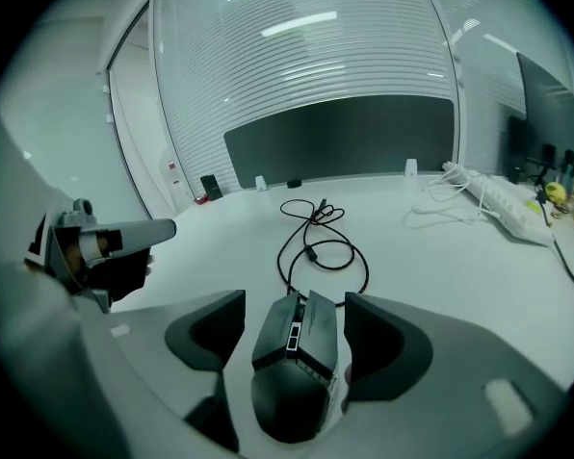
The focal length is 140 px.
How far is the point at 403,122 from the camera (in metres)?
0.279

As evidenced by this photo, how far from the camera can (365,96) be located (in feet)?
0.911

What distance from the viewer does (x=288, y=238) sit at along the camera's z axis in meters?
0.256

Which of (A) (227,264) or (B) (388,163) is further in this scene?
(B) (388,163)

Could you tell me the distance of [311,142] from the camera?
406mm

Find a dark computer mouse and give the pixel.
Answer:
(297, 361)

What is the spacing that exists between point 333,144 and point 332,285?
0.408m

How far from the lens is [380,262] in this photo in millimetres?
161

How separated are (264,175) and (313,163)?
0.625 ft

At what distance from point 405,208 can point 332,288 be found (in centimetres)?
22.6

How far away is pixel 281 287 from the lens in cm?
17.6

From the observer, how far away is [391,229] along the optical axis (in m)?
0.202

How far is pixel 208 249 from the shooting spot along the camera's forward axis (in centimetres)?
29.1

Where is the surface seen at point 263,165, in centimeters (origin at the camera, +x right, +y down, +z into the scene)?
(-8.8, -23.4, 50.0)

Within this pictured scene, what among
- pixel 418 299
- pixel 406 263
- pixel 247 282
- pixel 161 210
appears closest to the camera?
pixel 418 299

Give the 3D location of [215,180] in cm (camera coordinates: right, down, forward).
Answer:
(-31.9, -21.3, 59.1)

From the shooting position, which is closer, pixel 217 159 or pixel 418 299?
pixel 418 299

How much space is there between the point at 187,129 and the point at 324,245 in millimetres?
779
